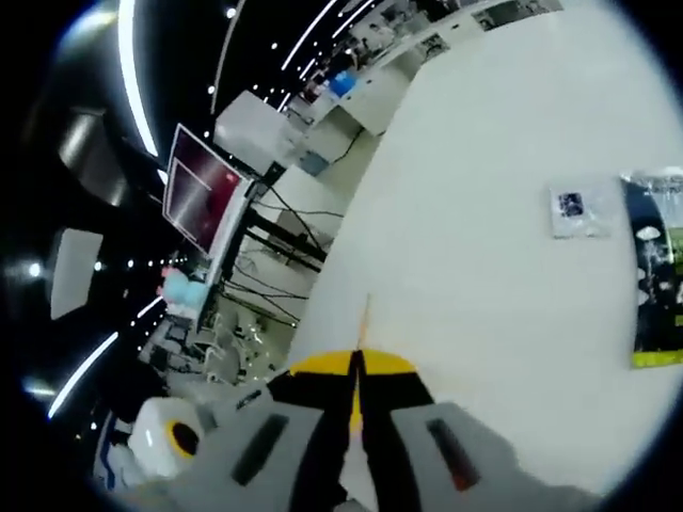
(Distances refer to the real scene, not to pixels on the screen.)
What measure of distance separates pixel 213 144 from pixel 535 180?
5.603 m

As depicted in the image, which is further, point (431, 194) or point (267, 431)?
point (431, 194)

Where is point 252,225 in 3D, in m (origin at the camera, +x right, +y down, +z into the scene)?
(-0.293, -0.072, 0.597)

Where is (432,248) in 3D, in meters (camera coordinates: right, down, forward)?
(0.084, -0.003, 0.230)

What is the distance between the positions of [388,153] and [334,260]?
0.253 m

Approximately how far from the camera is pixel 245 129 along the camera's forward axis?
3.589 m

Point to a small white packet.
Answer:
[576, 208]

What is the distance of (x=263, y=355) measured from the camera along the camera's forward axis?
7.190 ft

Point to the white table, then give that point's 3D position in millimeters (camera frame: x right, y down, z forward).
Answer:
(480, 267), at (112, 15, 174)

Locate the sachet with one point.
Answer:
[364,320]

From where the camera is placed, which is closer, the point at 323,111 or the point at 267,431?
the point at 267,431

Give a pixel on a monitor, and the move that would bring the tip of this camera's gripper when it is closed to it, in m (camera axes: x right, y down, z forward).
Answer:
[203, 197], offset (-0.389, -0.187, 0.329)

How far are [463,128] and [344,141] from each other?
11.391 feet

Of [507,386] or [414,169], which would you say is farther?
[414,169]

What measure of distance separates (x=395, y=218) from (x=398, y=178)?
0.089m

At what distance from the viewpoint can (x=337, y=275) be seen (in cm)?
35.5

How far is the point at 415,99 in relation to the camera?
0.487m

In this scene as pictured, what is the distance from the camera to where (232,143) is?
381.8cm

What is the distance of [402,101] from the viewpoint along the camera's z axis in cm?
55.2

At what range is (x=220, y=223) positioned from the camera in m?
0.501

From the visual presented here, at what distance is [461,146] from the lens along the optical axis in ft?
0.870
